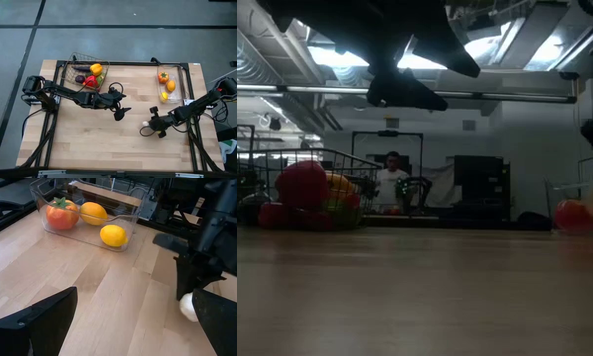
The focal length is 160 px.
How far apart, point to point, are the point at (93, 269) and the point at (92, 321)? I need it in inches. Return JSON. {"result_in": 4.7}
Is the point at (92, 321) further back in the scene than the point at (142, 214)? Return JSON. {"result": false}
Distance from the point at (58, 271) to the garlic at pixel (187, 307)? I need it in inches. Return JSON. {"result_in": 10.0}
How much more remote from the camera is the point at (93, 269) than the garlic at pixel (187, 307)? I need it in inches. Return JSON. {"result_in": 3.1}
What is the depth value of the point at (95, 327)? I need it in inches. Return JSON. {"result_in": 10.3}
